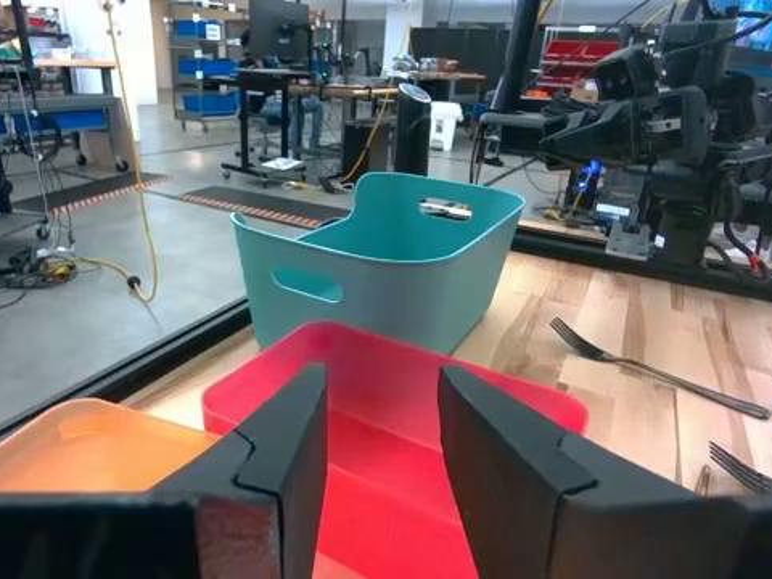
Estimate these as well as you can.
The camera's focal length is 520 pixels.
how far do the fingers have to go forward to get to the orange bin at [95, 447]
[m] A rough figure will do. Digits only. 0.12
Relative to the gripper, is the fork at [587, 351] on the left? Nope
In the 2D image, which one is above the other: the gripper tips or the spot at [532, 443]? The gripper tips
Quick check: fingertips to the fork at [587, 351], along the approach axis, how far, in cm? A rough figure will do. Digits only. 34
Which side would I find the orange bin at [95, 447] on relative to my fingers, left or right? left
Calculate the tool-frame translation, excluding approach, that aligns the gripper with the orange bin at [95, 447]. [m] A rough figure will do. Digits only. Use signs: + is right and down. [-0.13, 0.11]
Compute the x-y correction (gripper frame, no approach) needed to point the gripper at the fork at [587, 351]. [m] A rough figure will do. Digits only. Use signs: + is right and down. [0.22, 0.16]
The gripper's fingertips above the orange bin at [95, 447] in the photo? Yep
